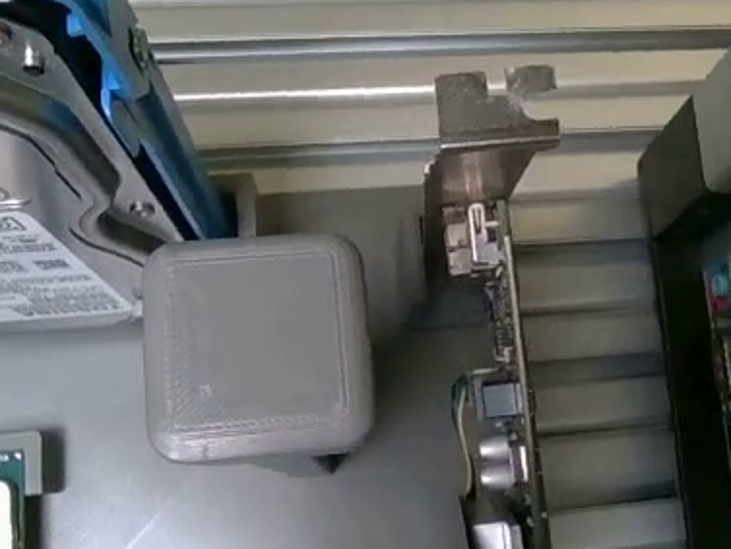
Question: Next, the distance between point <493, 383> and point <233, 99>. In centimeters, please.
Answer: 15.5 centimeters

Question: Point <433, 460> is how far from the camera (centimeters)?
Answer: 23.0 centimeters

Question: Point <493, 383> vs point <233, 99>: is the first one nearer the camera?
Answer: Yep

